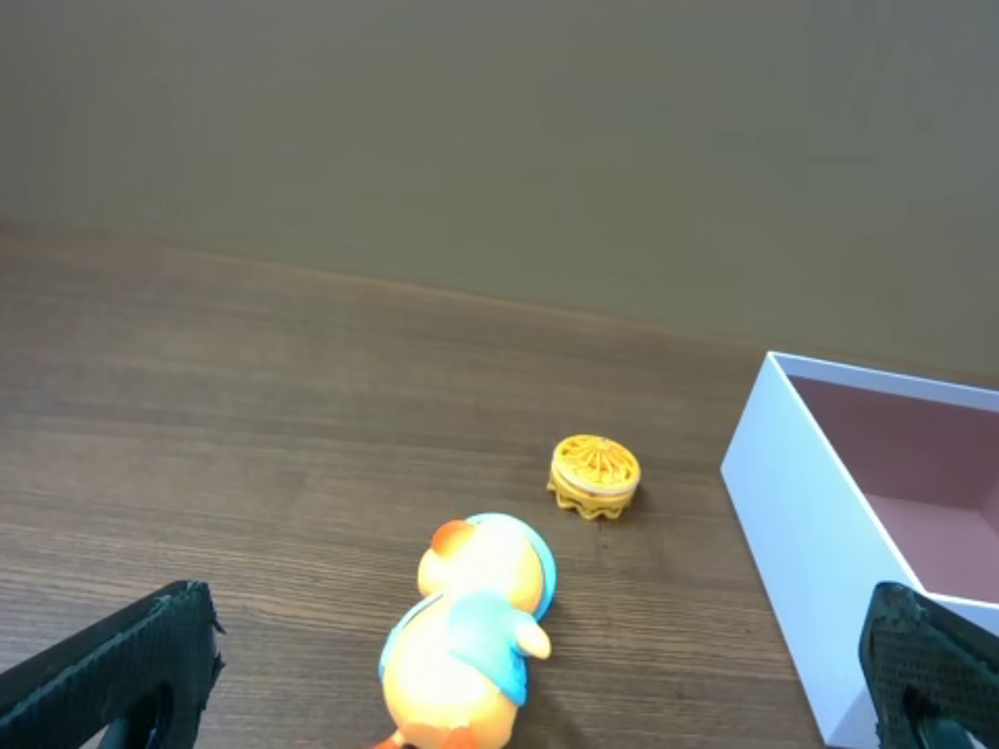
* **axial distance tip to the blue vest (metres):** 0.098
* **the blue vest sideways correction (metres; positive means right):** -0.024
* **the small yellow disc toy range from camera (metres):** 0.380
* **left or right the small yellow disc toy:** right
